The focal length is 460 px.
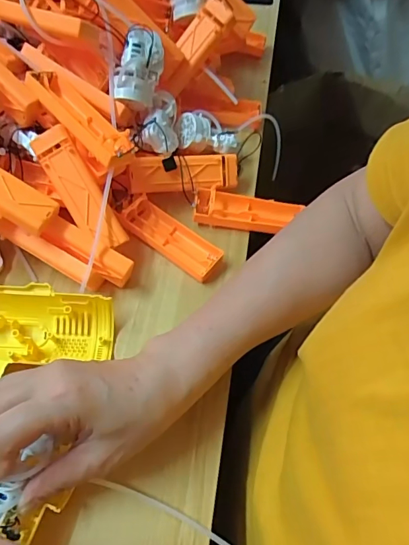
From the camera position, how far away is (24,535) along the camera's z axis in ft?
0.866

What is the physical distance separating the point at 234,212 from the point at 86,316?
0.582 feet

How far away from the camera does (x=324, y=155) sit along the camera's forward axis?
3.852 ft

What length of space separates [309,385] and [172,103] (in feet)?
1.005

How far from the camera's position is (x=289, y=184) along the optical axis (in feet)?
3.953

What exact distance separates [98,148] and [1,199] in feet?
0.281

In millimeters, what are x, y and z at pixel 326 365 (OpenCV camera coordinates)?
(68, 53, 259)

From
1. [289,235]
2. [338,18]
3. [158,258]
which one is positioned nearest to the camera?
[289,235]

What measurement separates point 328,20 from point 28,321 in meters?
1.104

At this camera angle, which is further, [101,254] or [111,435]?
[101,254]

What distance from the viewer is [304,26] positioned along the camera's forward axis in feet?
3.653

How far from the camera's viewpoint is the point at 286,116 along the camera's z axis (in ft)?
3.531

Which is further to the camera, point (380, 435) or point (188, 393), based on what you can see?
point (188, 393)

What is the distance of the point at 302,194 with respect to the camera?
4.019ft

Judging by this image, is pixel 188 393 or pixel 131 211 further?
pixel 131 211

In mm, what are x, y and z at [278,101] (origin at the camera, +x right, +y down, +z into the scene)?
(162, -378, 1048)

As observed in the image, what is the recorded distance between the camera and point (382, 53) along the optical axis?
1.156 meters

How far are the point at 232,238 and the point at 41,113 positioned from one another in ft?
0.684

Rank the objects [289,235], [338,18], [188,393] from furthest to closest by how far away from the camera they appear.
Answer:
1. [338,18]
2. [289,235]
3. [188,393]

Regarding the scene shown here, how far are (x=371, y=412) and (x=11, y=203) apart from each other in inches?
11.44

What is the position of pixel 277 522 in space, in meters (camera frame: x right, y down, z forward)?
(0.047, 0.161, 0.287)

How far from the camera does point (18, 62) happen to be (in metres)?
0.417

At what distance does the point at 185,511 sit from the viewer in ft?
0.993
